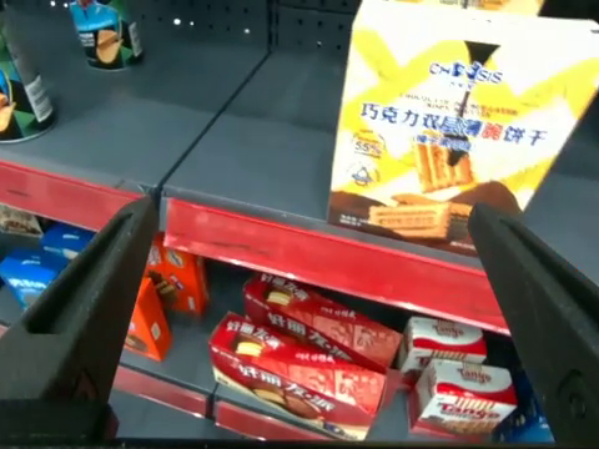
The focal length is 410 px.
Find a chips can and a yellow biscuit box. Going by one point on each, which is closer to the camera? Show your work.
Chips can: at (106, 26), depth ≈ 41.7 cm
Yellow biscuit box: at (472, 82), depth ≈ 19.0 cm
Compare the depths: 19.0 < 41.7
Closer: yellow biscuit box
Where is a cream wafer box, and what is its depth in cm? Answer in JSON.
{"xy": [461, 399], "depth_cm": 47.8}
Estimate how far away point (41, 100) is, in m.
0.356
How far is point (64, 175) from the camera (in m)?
0.329
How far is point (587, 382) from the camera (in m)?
0.074
